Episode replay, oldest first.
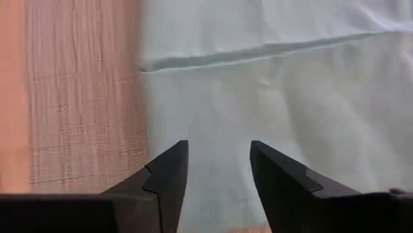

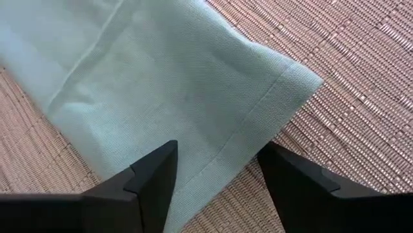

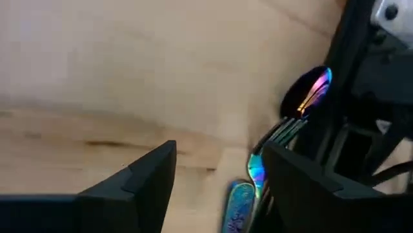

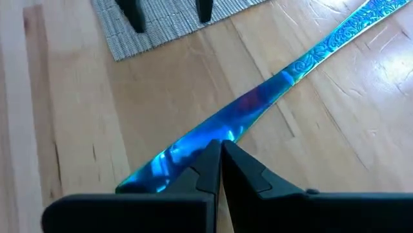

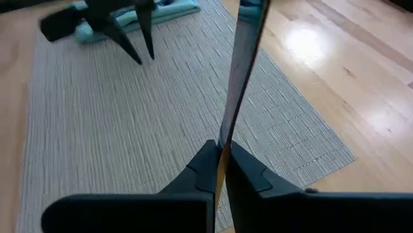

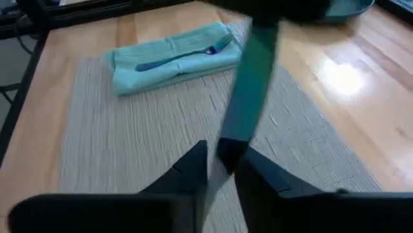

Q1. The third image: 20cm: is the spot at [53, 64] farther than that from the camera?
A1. Nope

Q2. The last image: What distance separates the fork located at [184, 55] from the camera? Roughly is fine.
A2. Around 38cm

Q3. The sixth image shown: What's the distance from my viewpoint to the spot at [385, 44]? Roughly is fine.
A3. Around 38cm

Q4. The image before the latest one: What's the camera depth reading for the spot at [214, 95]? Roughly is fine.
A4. Around 29cm

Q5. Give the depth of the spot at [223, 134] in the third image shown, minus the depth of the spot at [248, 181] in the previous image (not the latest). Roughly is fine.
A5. 7cm

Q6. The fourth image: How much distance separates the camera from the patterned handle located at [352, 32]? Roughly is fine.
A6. Around 13cm

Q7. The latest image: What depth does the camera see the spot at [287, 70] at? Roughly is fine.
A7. Around 35cm

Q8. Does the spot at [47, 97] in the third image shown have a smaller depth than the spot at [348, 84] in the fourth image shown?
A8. Yep

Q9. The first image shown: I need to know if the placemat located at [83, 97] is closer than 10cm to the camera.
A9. Nope

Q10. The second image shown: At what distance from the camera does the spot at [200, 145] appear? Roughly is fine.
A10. Around 12cm

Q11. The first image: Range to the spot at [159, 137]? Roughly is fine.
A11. Around 15cm

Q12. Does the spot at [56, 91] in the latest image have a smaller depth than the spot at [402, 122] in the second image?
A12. Nope

